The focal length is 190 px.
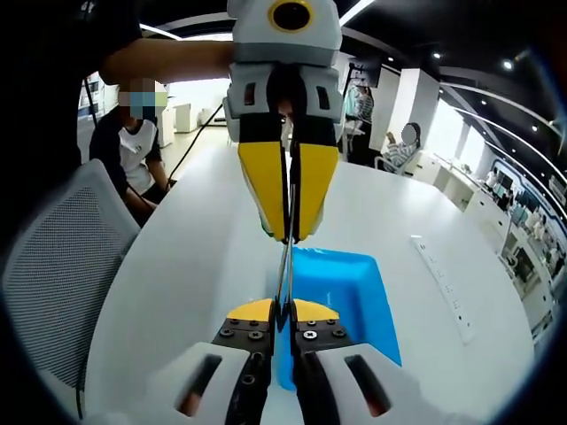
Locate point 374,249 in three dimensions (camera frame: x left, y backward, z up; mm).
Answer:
(-173, -330, -63)

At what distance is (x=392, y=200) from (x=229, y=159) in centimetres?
53.0

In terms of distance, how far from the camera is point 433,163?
221.4cm

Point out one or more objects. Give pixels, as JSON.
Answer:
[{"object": "tweezers", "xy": [285, 266]}]

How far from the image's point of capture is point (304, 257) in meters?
0.232

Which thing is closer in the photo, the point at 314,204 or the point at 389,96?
the point at 314,204

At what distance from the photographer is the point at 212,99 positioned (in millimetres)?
3434

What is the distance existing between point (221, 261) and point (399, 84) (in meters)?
4.798

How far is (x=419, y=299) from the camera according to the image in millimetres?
238

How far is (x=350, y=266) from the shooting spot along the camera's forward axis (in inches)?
9.38

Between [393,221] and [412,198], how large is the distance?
0.261 metres

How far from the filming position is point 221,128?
3798 mm

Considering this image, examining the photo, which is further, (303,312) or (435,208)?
(435,208)

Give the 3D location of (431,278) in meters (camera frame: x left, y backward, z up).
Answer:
(-0.299, -0.278, -0.126)

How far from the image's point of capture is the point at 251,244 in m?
0.294

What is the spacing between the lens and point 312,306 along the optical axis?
0.328ft

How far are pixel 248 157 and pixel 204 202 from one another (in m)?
0.316

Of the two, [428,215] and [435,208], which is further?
[435,208]
